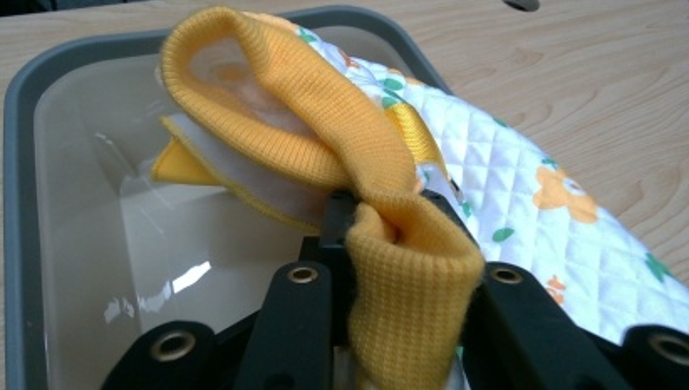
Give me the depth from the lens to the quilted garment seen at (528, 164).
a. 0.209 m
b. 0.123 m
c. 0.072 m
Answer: b.
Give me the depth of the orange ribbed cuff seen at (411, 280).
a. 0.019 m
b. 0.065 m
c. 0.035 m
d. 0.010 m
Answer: b.
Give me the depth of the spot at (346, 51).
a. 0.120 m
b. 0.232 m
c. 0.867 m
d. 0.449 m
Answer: b.
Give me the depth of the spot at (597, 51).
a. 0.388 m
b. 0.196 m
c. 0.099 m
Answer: a.
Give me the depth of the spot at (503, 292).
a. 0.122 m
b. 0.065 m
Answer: b.
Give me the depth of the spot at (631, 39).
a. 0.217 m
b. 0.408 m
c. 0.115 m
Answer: b.
